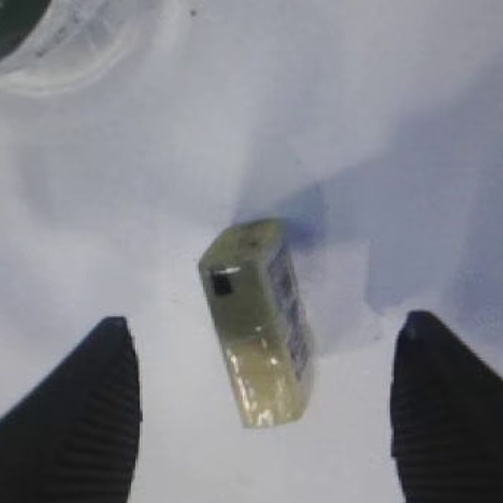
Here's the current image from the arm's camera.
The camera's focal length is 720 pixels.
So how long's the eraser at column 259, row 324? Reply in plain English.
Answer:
Roughly 3.8 centimetres.
